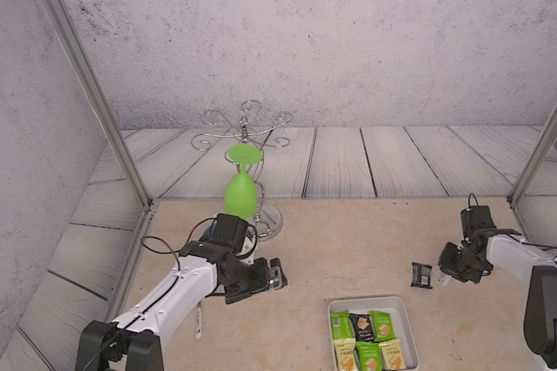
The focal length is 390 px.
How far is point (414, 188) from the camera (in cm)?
125.8
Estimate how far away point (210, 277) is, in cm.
61.3
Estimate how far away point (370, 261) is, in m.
1.097
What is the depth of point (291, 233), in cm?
116.2
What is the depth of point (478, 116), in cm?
105.9
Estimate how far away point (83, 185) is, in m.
0.949
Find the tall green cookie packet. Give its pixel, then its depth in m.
(342, 328), 0.920 m
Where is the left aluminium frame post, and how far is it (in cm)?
(103, 108), 100.2 cm
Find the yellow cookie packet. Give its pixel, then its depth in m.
(345, 350), 0.885 m
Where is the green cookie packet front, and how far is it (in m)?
(370, 354), 0.881 m
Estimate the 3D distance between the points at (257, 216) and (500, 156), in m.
0.745
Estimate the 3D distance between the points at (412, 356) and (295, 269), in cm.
37.6
